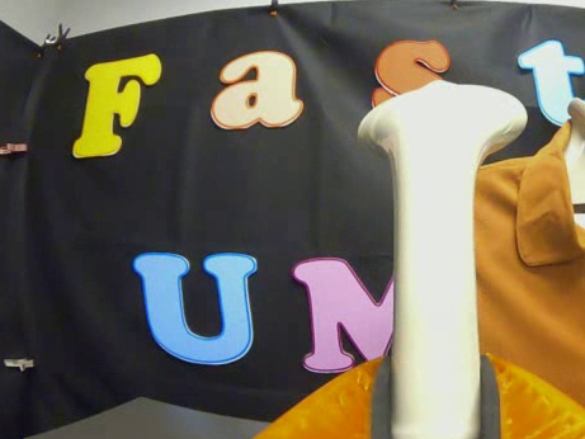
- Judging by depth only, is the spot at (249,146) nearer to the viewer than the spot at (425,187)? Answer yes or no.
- No.
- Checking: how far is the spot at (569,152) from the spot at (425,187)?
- Estimated: 329 mm.
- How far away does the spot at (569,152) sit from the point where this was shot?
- Around 359 mm.
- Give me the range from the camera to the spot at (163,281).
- Roughly 987 mm from the viewpoint.
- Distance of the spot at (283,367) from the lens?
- Close to 921 mm.
